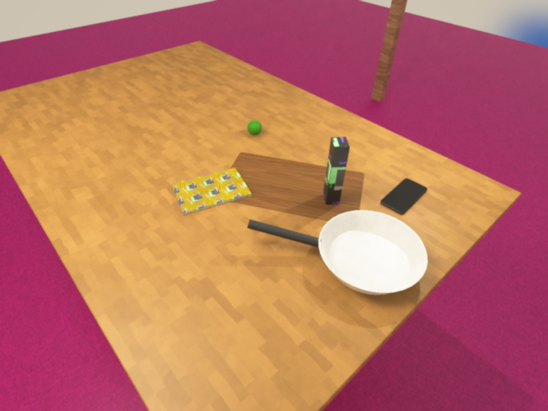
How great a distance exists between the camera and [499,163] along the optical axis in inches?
93.95

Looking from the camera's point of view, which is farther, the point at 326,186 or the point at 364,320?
the point at 326,186

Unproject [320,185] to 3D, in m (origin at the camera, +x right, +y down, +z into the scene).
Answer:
(0.134, -0.059, 1.033)

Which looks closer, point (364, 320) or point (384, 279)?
point (364, 320)

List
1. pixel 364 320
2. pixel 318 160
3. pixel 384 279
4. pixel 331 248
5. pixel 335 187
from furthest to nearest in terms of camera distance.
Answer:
pixel 318 160, pixel 335 187, pixel 331 248, pixel 384 279, pixel 364 320

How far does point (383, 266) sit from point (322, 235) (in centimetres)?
15.5

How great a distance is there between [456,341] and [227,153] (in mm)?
1198

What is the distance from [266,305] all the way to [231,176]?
0.433m

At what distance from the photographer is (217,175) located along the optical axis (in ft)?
3.436

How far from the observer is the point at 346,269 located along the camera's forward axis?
2.652 feet

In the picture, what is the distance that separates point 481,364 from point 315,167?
1.050 m

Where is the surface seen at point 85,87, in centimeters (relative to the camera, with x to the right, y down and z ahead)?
(-78.4, -49.3, 148.6)

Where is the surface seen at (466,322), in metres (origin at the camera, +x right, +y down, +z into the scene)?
(0.822, 0.503, 1.525)

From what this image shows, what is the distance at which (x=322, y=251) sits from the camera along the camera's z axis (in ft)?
2.647

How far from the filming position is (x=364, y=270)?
806 mm

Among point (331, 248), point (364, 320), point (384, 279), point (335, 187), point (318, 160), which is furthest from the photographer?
point (318, 160)

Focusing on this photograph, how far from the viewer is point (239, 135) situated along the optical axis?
1227mm

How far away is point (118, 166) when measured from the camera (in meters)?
1.089

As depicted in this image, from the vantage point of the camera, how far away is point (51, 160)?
1.105 meters

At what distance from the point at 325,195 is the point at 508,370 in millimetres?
1096

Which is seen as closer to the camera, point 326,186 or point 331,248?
point 331,248

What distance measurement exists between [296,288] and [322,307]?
68mm

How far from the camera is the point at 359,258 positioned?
32.76 inches
